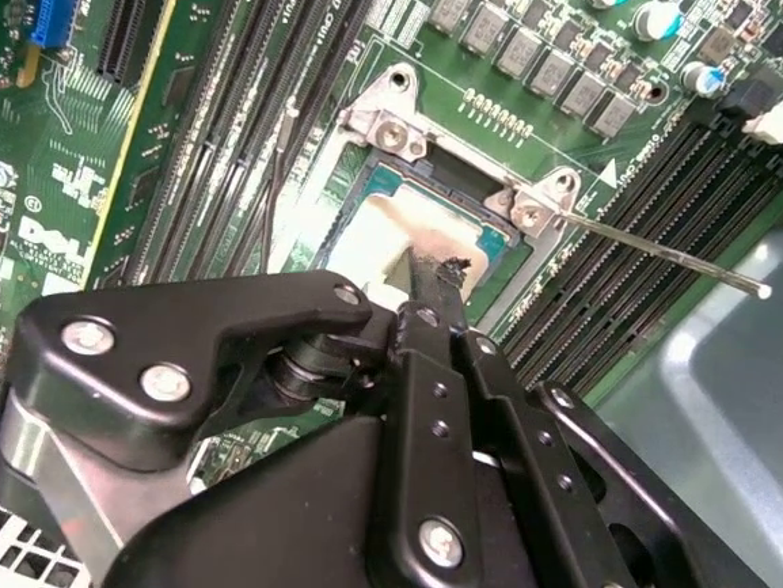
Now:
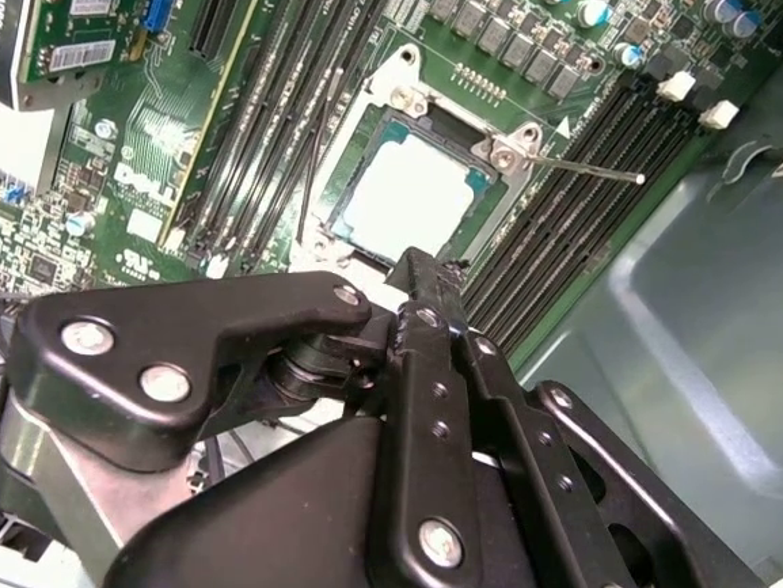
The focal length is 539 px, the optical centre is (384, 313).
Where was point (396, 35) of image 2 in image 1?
[384, 52]
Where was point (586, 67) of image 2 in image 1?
[644, 94]
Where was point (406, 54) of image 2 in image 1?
[397, 77]
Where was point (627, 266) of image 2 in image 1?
[685, 345]
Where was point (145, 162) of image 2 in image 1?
[58, 215]
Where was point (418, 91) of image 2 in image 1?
[414, 127]
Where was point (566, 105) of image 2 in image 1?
[614, 145]
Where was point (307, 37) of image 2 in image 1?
[261, 54]
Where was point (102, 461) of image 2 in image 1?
on the gripper
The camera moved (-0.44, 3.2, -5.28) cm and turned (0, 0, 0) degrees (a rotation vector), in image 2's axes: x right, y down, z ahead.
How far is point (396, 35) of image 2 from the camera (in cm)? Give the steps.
Same point in image 1: (384, 52)
Lens distortion: small
With the camera's turn undone = (384, 52) rotated by (0, 0, 0) degrees = (384, 52)
Shift in y = 52 - 35 = 17 px
Pixels from centre = 52 - 313 = -261 px
Depth = (focal length * move down - pixels from centre * move ahead) / shift = (539 * 3.2 - (-261) * (-5.28)) / 17 = (1724.8 - 1378.08) / 17 = 346.72 / 17 = 20.4 cm
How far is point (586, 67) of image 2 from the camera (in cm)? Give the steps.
Same point in image 1: (644, 94)
Lens distortion: small
With the camera's turn undone = (644, 94) rotated by (0, 0, 0) degrees = (644, 94)
Shift in x = 644 - 586 = 58 px
Pixels from centre = 644 - 384 = 260 px
Depth = (focal length * move right - pixels from centre * move ahead) / shift = (539 * (-0.44) - 260 * (-5.28)) / 58 = (-237.16 - (-1372.8)) / 58 = 1135.64 / 58 = 19.6 cm
